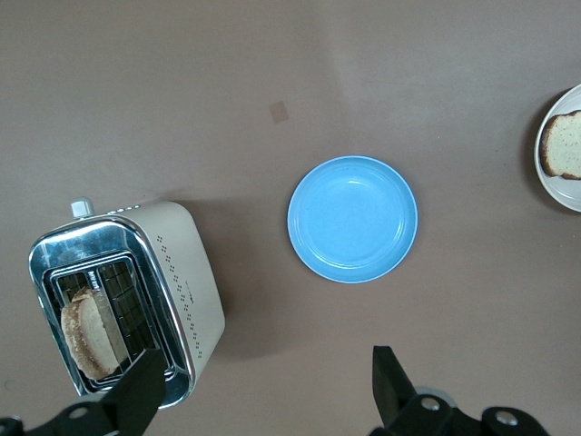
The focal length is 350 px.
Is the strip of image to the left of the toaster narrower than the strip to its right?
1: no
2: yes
2: yes
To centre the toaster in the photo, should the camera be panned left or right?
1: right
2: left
2: left
